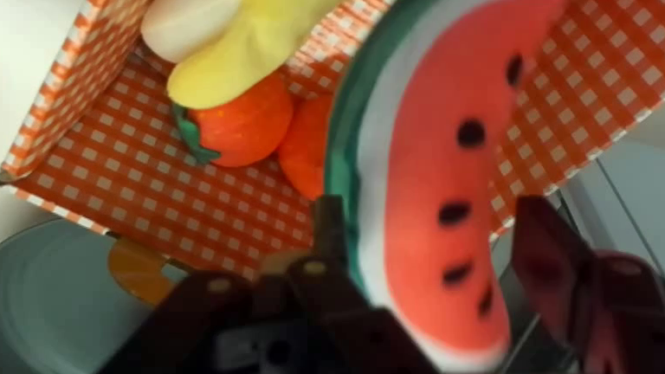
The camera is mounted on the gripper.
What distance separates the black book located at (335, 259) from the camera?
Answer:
I can't see the black book here.
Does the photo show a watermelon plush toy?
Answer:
yes
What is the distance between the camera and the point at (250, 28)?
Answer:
approximately 238mm
